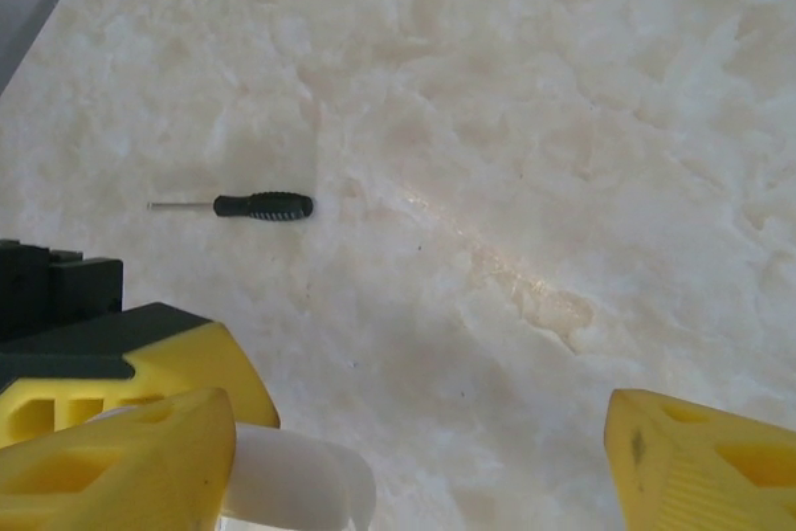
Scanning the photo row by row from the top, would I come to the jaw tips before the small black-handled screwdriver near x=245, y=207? no
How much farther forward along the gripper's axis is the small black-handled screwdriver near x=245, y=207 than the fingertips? 25.0 cm
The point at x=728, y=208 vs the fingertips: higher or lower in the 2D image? higher
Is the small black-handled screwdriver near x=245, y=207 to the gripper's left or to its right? left
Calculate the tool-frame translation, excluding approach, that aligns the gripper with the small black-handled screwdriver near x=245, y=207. left by 11.4 cm and down by 7.3 cm
